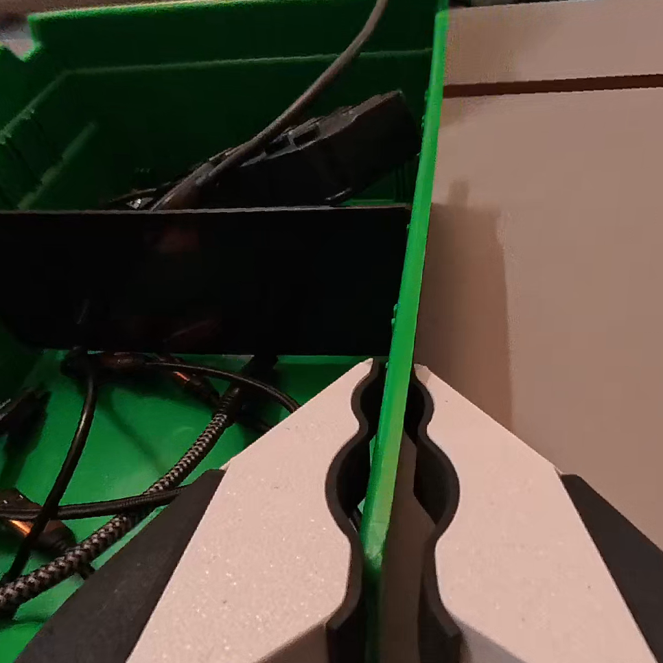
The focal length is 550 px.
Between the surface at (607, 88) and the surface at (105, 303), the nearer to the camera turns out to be the surface at (105, 303).
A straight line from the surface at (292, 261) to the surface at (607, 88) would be 31.8 centimetres long.
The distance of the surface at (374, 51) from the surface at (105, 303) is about 17.6 centimetres.
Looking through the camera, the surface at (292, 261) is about 21.3 centimetres away.
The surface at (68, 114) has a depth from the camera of 33.0 centimetres.
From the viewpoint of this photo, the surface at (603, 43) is 45.4 centimetres away.
